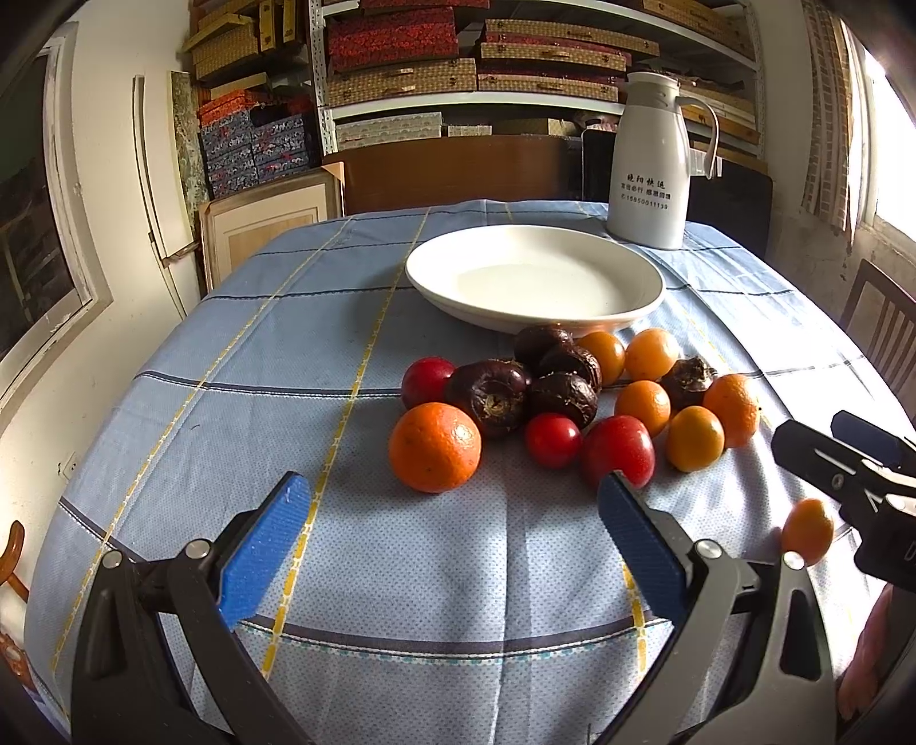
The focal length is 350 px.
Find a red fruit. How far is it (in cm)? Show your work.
Position in the image: (551, 435)
Edge pixels: (526, 427), (577, 453)
Apparent size = sqrt((577 - 526)^2 + (453 - 427)^2) = 57 px
Physical size: about 3.0 cm
Depth = focal length * physical size / apparent size = 350 * 3.0 / 57 = 18.4 cm
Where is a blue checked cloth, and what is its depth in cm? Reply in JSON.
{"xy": [478, 611], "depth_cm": 12.5}
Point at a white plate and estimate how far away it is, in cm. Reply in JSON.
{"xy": [501, 278], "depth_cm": 36.6}
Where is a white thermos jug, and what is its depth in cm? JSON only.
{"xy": [653, 164], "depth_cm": 39.8}
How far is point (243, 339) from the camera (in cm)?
31.7
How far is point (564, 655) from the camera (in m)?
0.10
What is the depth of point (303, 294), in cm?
38.4
